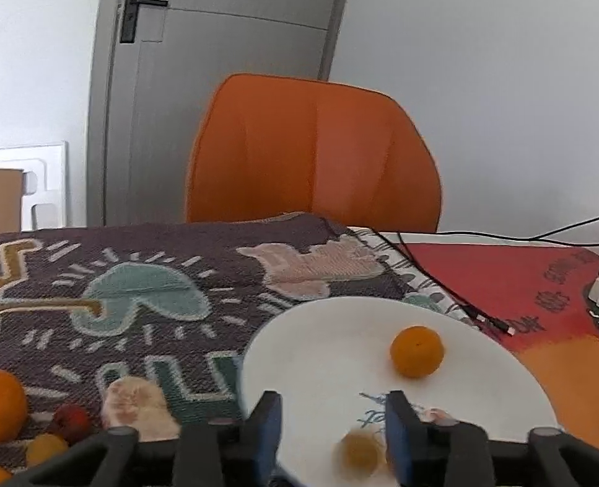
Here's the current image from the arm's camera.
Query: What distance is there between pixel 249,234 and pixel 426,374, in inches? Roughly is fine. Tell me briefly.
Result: A string stretched from pixel 249,234 to pixel 426,374 would measure 10 inches.
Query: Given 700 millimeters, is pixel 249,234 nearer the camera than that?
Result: Yep.
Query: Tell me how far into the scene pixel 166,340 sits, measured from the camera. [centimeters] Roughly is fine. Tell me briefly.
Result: Pixel 166,340 has a depth from the camera of 32 centimeters.
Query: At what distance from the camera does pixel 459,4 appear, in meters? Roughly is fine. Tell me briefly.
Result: From the lens, pixel 459,4 is about 1.08 meters away.
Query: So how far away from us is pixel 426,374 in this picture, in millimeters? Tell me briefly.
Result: From where the picture was taken, pixel 426,374 is about 312 millimeters away.
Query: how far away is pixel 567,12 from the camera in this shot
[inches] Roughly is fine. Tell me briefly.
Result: Pixel 567,12 lies at roughly 31 inches from the camera.
